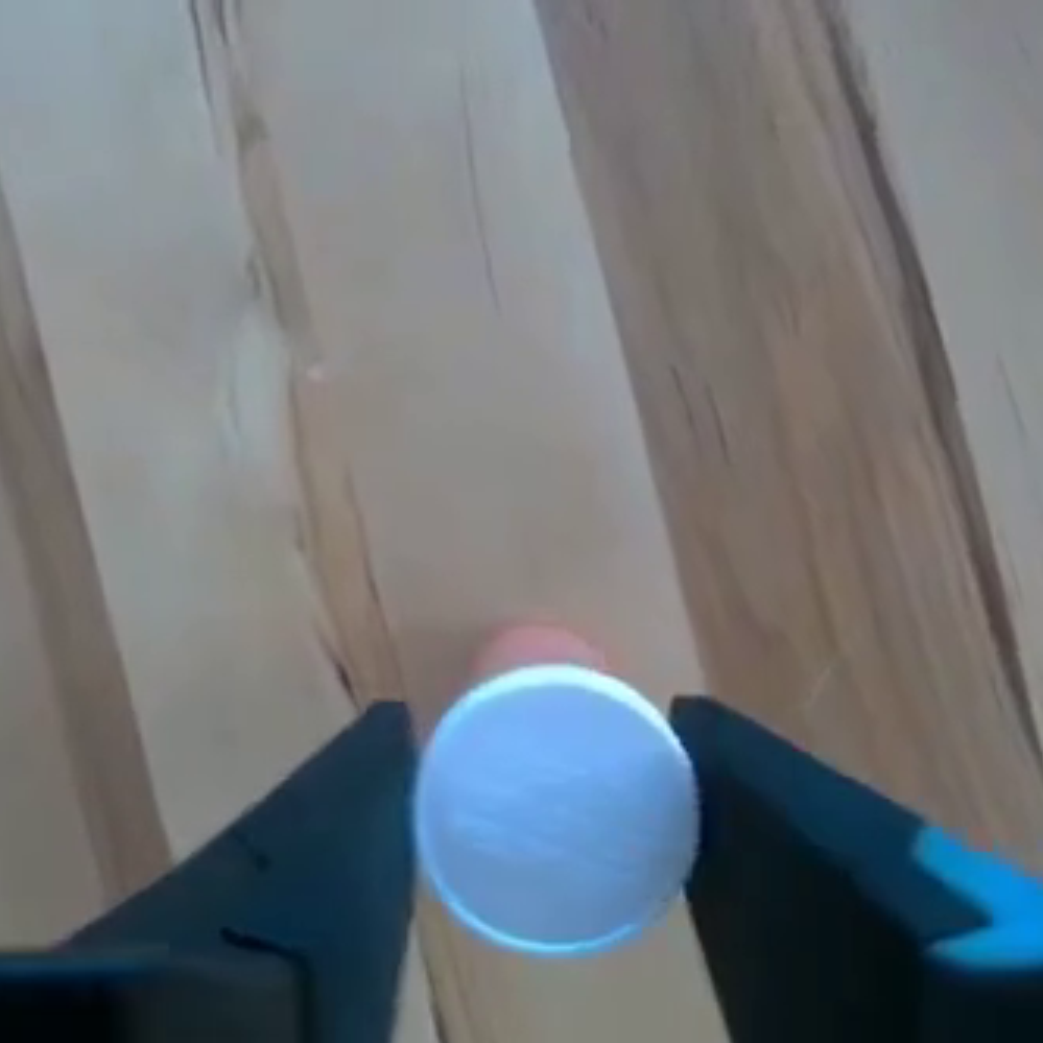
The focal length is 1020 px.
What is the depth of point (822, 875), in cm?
7.1
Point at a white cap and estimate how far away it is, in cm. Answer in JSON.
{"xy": [555, 797], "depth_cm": 9.2}
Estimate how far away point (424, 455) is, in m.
0.158
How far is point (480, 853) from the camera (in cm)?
9.1
